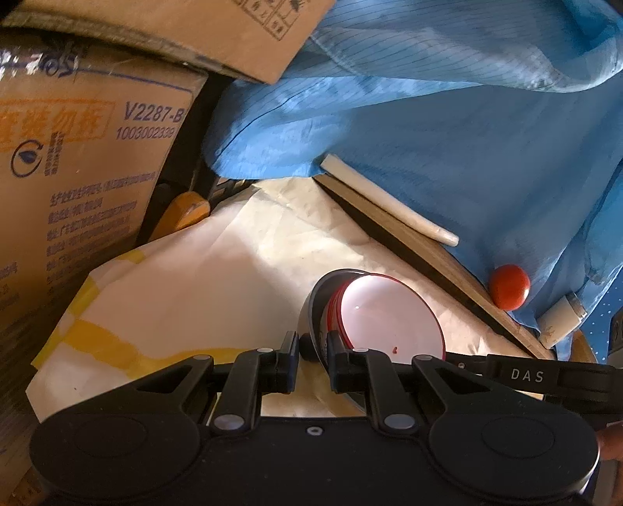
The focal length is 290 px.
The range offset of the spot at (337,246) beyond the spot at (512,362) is 0.230 m.
